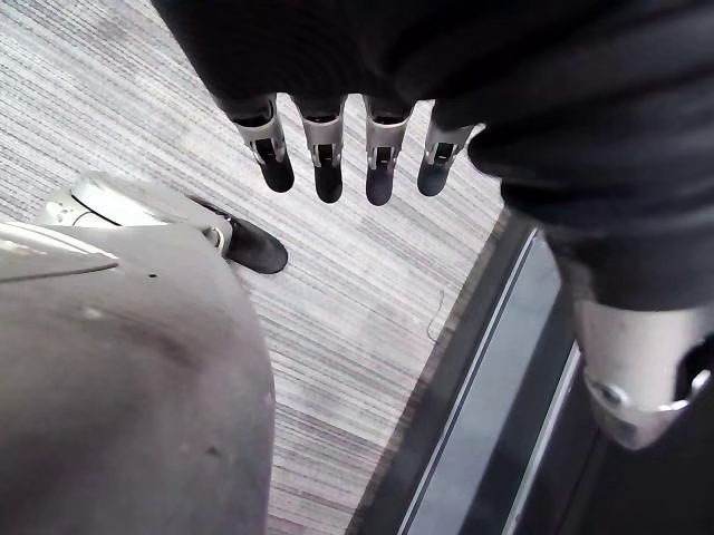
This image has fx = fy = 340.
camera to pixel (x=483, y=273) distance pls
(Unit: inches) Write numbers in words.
twenty-seven inches
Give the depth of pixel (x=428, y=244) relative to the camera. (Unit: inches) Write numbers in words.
twenty-five inches
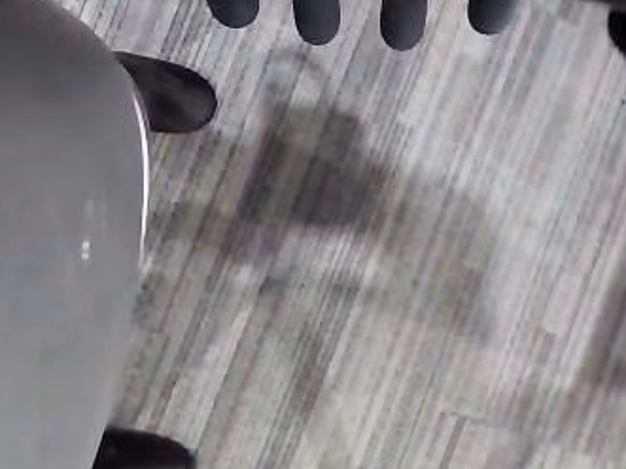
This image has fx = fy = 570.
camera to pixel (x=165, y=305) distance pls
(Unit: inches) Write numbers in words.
twenty-three inches
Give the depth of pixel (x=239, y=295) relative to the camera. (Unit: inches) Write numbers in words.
twenty-three inches
